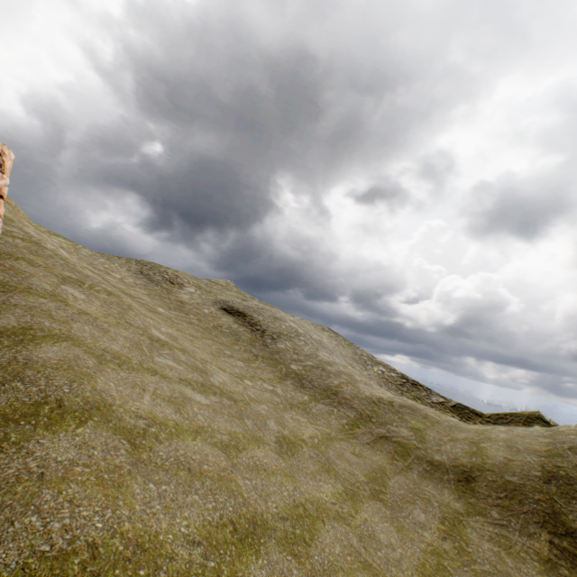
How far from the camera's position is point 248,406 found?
1359 cm

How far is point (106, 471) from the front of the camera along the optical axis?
217 inches

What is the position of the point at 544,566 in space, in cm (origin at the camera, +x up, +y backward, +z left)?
(-960, -996, -886)

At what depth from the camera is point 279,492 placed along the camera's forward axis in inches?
338

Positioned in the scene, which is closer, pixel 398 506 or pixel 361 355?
pixel 398 506

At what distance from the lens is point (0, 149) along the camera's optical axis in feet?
50.2

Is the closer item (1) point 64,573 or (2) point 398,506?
(1) point 64,573

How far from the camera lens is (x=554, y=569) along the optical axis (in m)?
9.89

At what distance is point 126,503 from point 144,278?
3230 centimetres

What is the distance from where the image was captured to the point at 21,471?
471 centimetres

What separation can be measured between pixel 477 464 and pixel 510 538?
3.92 m

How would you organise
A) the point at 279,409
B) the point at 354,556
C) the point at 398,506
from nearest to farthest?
the point at 354,556 → the point at 398,506 → the point at 279,409

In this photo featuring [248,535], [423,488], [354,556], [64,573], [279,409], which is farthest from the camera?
[279,409]

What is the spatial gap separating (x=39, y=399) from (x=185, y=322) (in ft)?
62.0

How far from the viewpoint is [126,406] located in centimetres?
747

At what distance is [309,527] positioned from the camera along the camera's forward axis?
315 inches

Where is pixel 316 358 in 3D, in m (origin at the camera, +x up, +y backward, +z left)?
(-6.51, -26.88, -2.65)

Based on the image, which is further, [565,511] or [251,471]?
[565,511]

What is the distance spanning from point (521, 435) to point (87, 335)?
23.2 m

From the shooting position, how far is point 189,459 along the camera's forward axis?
729cm

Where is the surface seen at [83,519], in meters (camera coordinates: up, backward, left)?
(-3.61, -4.51, 3.20)

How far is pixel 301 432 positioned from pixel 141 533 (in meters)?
10.3

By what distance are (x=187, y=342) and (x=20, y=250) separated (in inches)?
364
